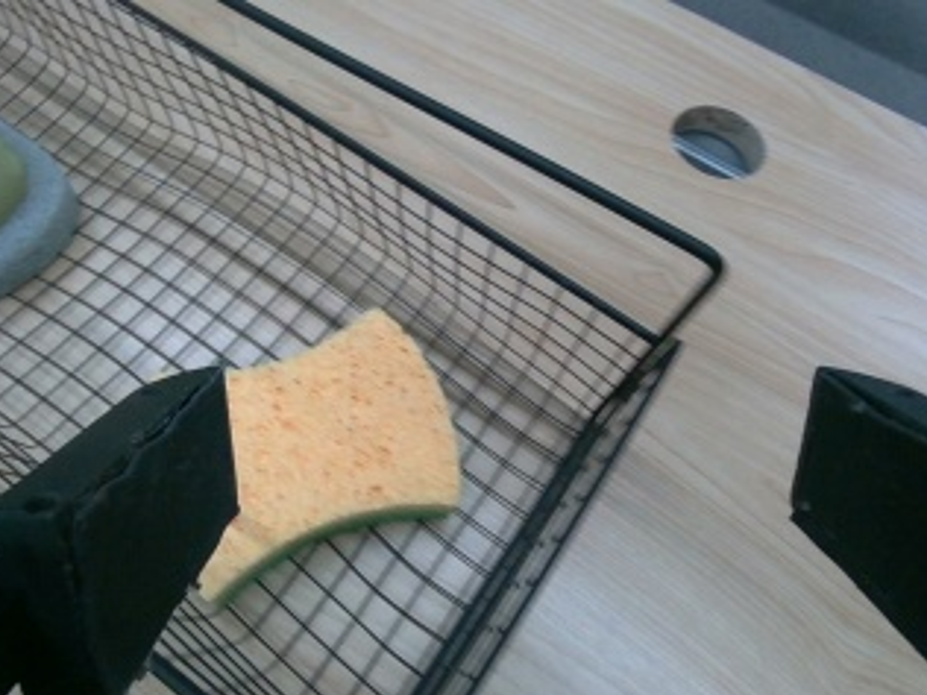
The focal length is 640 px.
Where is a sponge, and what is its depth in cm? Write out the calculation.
Pixel: (338, 412)
Opposite edges: (271, 364), (336, 530)
Size in the image = √((336 - 271)² + (530 - 364)²) = 178 px
Actual size ≈ 6.1 cm
Depth = focal length · actual size / size in the image = 640 · 6.1 / 178 = 21.9 cm
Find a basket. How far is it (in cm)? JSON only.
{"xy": [259, 230], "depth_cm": 27.7}
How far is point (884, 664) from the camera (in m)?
0.223
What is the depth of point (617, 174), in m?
0.309
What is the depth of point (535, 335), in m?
0.266
